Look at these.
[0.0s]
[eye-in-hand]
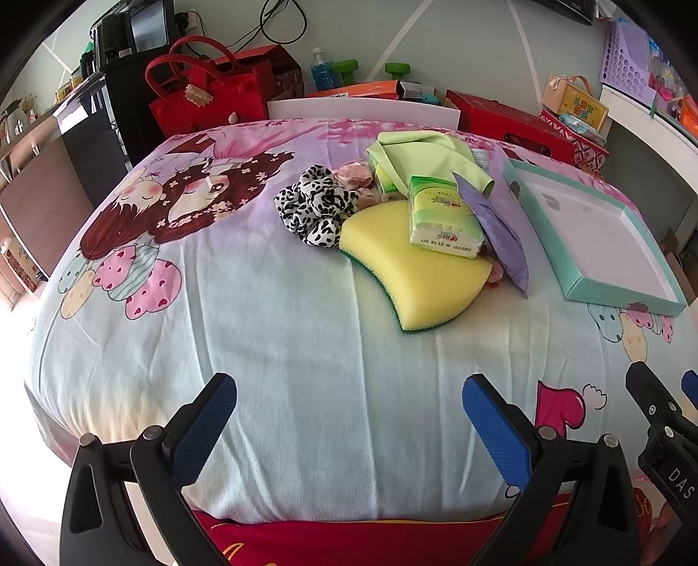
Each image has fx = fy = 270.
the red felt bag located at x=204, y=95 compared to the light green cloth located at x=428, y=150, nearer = the light green cloth
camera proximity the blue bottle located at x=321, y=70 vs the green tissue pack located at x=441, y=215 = the green tissue pack
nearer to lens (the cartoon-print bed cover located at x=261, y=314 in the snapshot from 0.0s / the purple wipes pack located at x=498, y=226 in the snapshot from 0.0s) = the purple wipes pack
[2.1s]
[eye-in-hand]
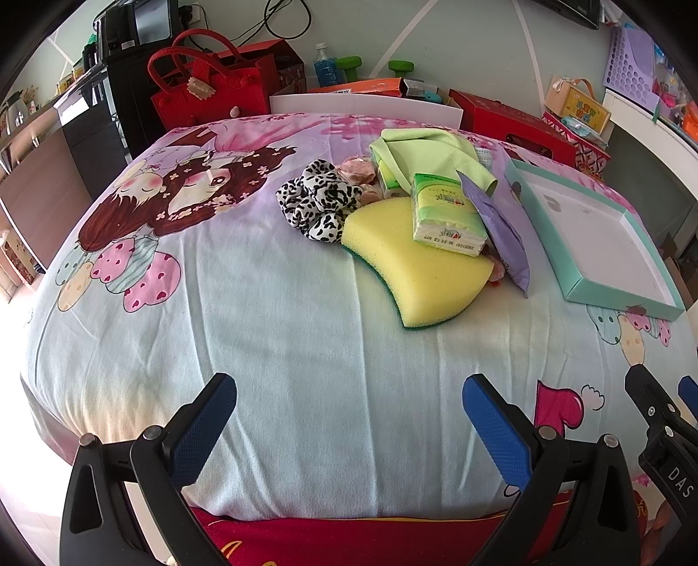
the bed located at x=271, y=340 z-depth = 159mm
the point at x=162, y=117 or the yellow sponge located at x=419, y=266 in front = the yellow sponge located at x=419, y=266
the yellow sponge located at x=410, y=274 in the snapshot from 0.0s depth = 156mm
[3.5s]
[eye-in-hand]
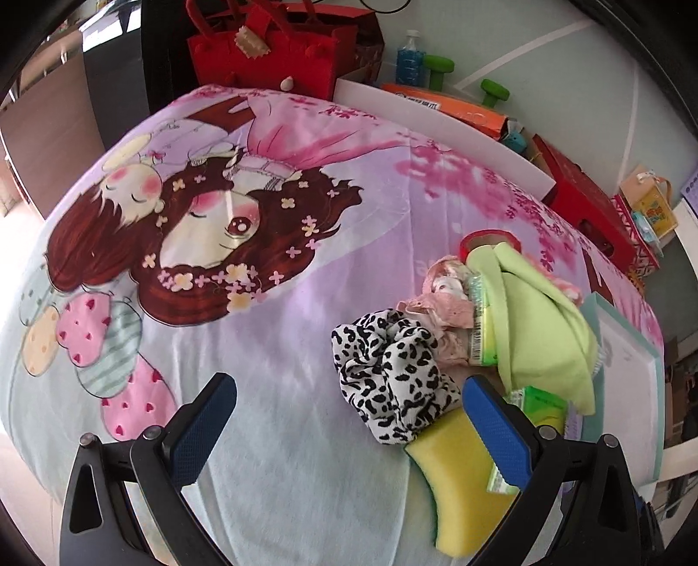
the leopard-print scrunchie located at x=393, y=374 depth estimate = 116mm
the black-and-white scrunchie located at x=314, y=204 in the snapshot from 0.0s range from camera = 180mm
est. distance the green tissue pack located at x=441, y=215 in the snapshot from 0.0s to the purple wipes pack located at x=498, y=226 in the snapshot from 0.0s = 38mm
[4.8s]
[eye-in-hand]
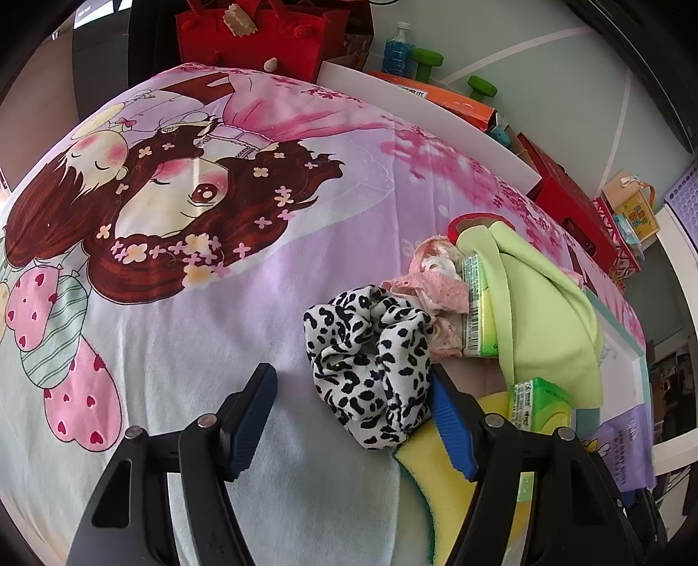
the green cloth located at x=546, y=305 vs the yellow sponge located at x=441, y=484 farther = the green cloth
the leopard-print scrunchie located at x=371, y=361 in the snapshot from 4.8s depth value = 106mm
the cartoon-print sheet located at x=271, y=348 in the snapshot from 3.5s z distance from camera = 154mm
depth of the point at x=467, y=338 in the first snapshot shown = 163mm
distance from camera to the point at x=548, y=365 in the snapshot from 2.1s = 148mm
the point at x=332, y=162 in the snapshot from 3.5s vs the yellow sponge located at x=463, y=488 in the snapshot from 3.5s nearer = the yellow sponge located at x=463, y=488 in the snapshot from 3.5s
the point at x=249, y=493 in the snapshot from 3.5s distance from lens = 113mm
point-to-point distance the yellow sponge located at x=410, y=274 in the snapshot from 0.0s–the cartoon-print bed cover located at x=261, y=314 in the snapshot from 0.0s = 99mm
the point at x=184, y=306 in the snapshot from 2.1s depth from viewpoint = 172mm
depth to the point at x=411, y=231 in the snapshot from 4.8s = 193mm
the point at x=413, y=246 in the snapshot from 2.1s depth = 163mm
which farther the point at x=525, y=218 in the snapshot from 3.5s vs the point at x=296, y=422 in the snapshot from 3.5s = the point at x=525, y=218 in the snapshot from 3.5s
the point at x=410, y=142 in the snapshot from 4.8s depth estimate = 273mm
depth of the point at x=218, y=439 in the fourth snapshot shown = 64mm
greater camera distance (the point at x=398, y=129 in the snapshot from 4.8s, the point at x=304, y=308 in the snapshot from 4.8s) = the point at x=398, y=129 in the snapshot from 4.8s
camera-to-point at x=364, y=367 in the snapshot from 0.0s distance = 152mm
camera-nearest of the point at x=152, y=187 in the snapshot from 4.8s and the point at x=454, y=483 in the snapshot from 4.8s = the point at x=454, y=483 in the snapshot from 4.8s
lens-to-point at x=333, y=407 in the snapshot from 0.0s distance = 139mm
